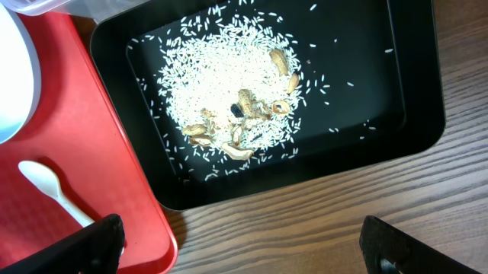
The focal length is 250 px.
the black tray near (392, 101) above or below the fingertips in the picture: above
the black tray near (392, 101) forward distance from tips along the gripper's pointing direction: 0.16 m
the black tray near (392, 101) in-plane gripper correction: right: 0.14 m / up: 0.00 m
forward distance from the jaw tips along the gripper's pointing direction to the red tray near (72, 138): 0.18 m
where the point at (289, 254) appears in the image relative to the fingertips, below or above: below
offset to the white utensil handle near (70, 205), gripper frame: left: 0.21 m / down: 0.13 m / forward: 0.16 m
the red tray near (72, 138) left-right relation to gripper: left
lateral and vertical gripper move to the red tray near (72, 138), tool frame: left: 0.19 m / down: 0.05 m
